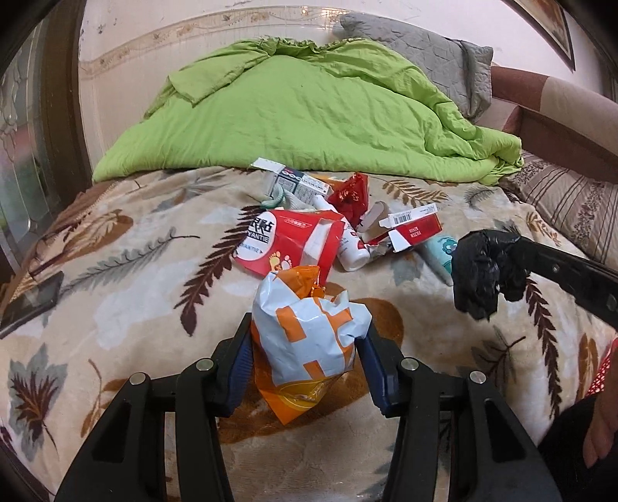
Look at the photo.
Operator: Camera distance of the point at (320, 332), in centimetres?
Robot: 8.3
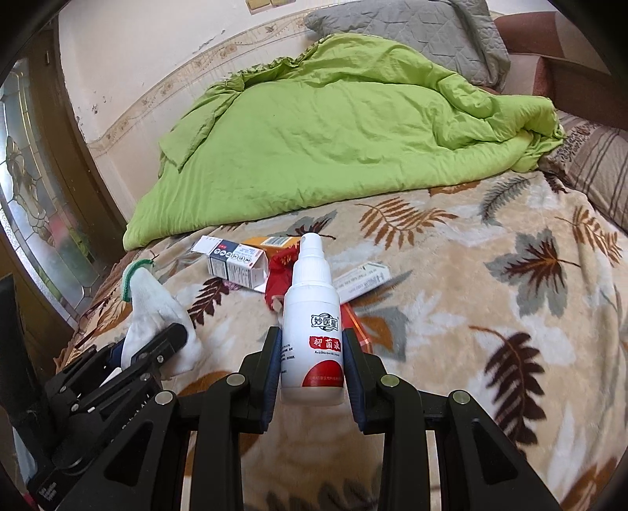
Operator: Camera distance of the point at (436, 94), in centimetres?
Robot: 40.7
